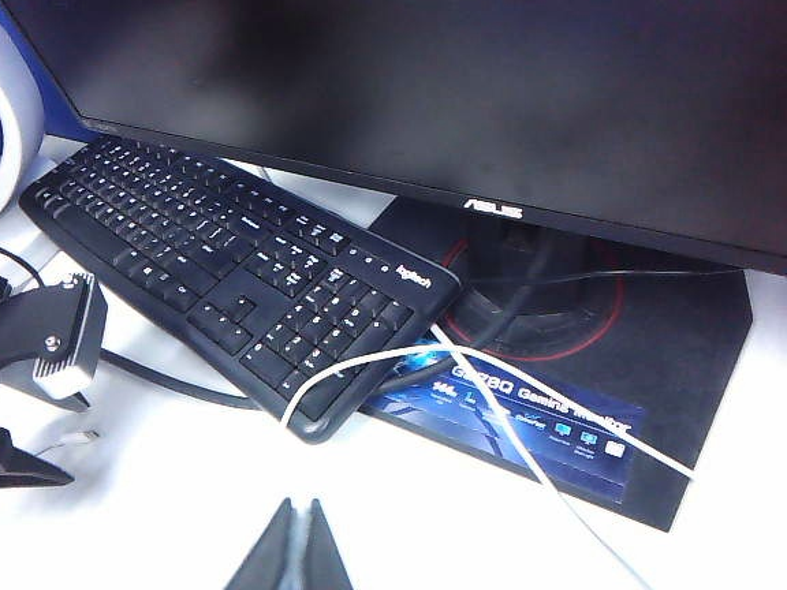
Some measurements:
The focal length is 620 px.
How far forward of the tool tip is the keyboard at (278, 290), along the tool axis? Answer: 31.0 centimetres.
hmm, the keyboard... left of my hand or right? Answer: Left.
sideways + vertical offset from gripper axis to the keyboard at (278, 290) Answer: Left 5.6 centimetres / down 17.3 centimetres.
